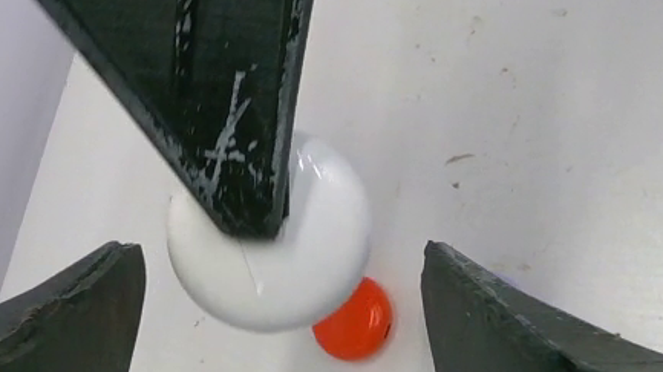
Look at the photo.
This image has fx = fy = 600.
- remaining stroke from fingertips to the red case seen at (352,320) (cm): 7.6
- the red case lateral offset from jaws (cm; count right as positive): 4.0
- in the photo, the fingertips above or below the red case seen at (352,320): above
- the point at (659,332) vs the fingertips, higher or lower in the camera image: lower
